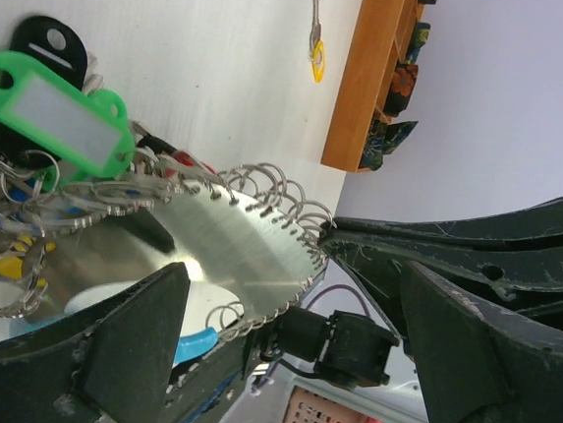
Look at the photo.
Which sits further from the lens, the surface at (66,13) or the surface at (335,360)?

The surface at (335,360)

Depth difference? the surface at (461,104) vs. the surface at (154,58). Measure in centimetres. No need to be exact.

51 centimetres

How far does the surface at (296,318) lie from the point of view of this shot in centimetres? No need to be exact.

48 centimetres

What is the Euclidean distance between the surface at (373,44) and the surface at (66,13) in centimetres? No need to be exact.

40 centimetres

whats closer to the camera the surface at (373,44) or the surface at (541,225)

The surface at (541,225)

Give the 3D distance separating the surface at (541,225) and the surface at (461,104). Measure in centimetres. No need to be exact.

58 centimetres

